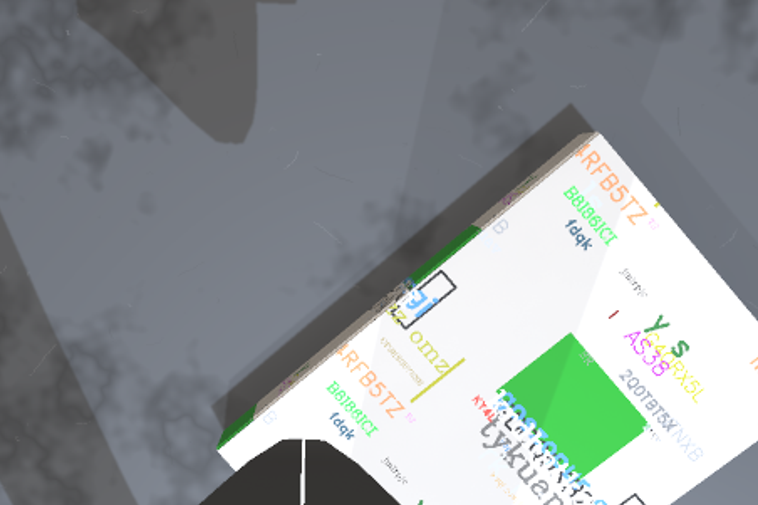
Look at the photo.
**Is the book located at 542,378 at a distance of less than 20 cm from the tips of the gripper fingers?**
yes

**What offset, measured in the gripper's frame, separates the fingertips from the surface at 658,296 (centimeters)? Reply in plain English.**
Go 13.3 cm right, 1.9 cm up and 7.4 cm forward.

